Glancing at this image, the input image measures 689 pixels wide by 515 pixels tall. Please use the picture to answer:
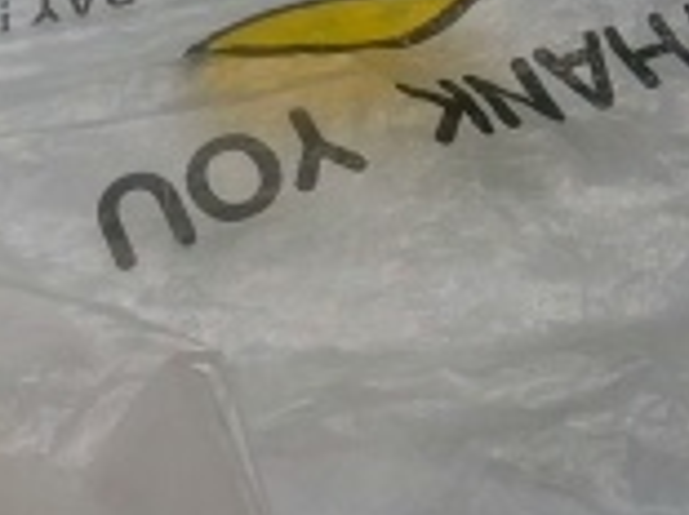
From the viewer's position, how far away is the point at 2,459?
0.217 meters

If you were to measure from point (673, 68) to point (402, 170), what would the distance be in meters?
0.118

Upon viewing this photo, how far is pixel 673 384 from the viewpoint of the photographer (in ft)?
0.839

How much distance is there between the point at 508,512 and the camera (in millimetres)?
221

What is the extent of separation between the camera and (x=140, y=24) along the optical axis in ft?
1.178

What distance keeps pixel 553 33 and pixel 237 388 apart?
201mm

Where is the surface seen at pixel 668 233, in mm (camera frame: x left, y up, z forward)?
(-94, 7, 300)

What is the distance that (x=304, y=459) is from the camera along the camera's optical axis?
0.742 ft

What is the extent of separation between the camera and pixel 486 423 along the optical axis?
9.43 inches

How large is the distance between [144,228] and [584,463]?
0.449ft

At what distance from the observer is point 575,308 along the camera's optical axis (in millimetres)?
273

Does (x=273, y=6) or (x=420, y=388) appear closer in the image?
(x=420, y=388)

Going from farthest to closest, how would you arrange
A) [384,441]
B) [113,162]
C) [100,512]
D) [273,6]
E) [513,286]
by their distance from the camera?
[273,6] > [113,162] > [513,286] > [384,441] > [100,512]

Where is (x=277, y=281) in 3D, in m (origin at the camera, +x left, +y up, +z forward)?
(0.019, -0.007, 0.269)

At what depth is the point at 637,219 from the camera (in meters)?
0.303

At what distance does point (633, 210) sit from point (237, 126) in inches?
4.96

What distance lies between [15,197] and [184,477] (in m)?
0.115

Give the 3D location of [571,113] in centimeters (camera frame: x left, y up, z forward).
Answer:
(-7.5, 4.9, 34.0)

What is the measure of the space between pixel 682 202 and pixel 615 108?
0.049 meters

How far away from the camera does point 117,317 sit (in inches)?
9.98

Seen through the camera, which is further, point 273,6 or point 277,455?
point 273,6

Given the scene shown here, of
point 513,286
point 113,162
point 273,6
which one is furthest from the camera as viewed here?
point 273,6

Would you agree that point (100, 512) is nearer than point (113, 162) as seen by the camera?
Yes
